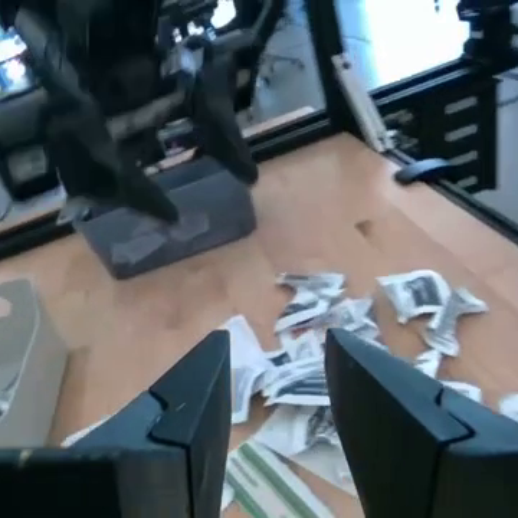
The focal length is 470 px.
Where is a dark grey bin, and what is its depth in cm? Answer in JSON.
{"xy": [135, 243], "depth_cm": 50.0}
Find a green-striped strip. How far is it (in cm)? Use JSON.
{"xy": [282, 491], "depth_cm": 25.5}
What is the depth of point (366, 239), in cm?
43.5
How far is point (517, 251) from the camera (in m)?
0.356
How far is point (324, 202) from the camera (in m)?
0.519
